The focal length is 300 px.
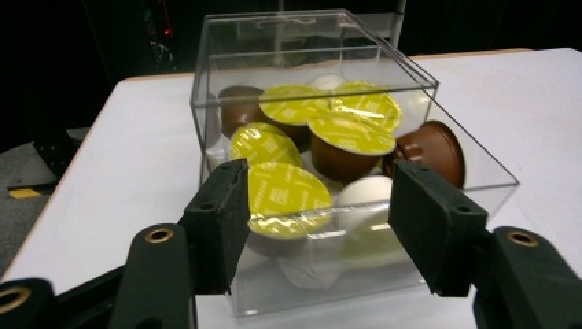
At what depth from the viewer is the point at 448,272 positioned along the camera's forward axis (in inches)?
3.06

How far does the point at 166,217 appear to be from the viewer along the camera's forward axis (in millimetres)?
292

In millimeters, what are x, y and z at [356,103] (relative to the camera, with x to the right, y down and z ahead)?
(60, -57, 278)

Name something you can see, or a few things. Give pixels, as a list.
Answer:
- box (227, 41)
- yellow-lidded capsule (284, 199)

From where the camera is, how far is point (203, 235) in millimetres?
76

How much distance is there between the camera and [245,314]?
230mm

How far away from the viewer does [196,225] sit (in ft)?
0.25

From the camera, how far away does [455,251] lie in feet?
0.25

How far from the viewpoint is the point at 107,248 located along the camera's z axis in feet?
0.83

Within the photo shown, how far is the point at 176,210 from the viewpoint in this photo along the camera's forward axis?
30.3 cm
